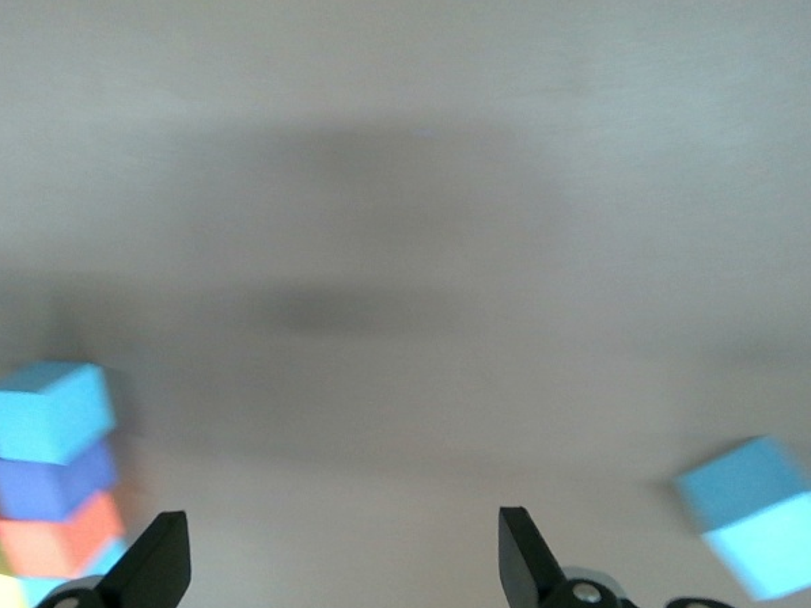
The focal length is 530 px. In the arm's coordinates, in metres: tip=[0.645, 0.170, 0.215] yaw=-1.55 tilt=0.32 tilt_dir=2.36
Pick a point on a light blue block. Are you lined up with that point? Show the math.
Light blue block: pixel (764, 547)
Spot straight below the gripper: (432, 313)
Gap right in the image ≈ 0.209 m
Gap up in the image ≈ -0.119 m
Image right, in the arm's axes = (cos(yaw), sin(yaw)) = (cos(-1.55), sin(-1.55)) = (0.021, -1.000)
Image up, in the arm's axes = (-sin(yaw), cos(yaw)) = (1.000, 0.021)
Move = gap right × image right + gap up × image up = 0.209 × (0.021, -1.000) + (-0.119) × (1.000, 0.021) = (-0.115, -0.211) m
New position = tip + move = (0.645, 0.170) + (-0.115, -0.211) = (0.530, -0.041) m
Distance to move = √((-0.115)² + (-0.211)²) = 0.240 m
Lined up (within 0.02 m)? 0.240 ≥ 0.02, so no
